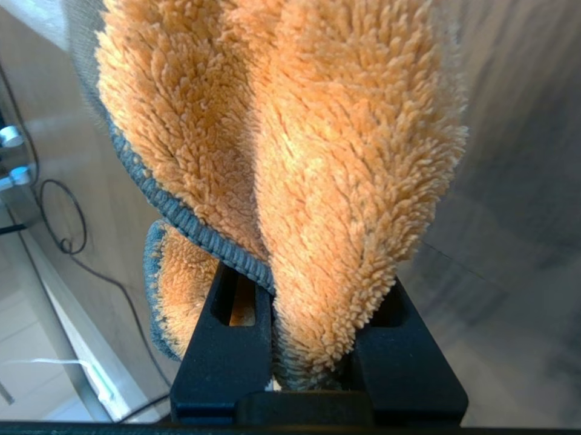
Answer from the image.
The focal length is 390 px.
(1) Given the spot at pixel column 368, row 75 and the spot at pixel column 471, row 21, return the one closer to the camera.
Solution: spot at pixel column 368, row 75
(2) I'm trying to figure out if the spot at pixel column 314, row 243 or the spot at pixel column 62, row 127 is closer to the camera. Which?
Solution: spot at pixel column 314, row 243
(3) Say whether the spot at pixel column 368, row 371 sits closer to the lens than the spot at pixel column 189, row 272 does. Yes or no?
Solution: Yes.
